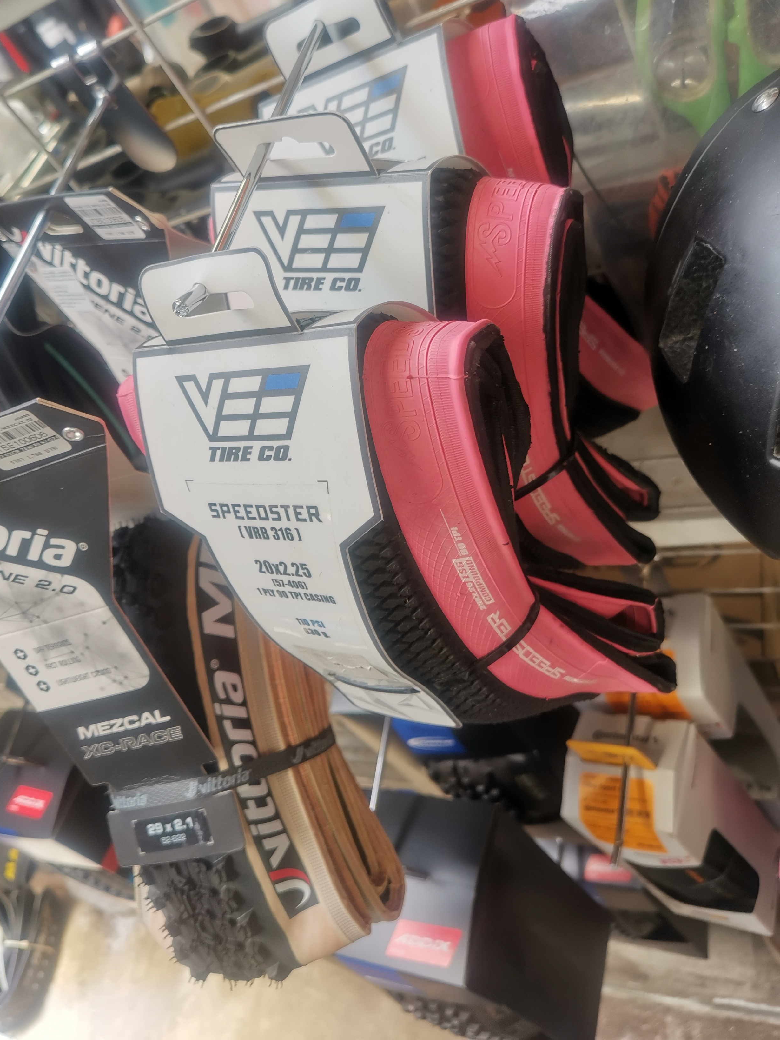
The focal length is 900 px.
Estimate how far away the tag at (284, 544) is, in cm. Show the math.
Endpoints: (270, 335), (368, 710)
Real span ≈ 13.9 cm
Apparent span = sqrt((368 - 270)^2 + (710 - 335)^2) = 388 px
Depth = focal length * real span / apparent span = 900 * 13.9 / 388 = 32.2 cm
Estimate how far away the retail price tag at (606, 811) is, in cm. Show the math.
Endpoints: (581, 774), (667, 852)
Real span ≈ 9.7 cm
Apparent span = sqrt((667 - 581)^2 + (852 - 774)^2) = 116 px
Depth = focal length * real span / apparent span = 900 * 9.7 / 116 = 75.3 cm
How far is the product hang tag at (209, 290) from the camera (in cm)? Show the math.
Endpoints: (144, 301), (277, 288)
Real span ≈ 4.2 cm
Apparent span = sqrt((277 - 144)^2 + (301 - 288)^2) = 134 px
Depth = focal length * real span / apparent span = 900 * 4.2 / 134 = 28.2 cm
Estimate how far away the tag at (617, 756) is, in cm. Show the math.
Endpoints: (569, 749), (650, 759)
Real span ≈ 6.7 cm
Apparent span = sqrt((650 - 569)^2 + (759 - 749)^2) = 82 px
Depth = focal length * real span / apparent span = 900 * 6.7 / 82 = 73.5 cm
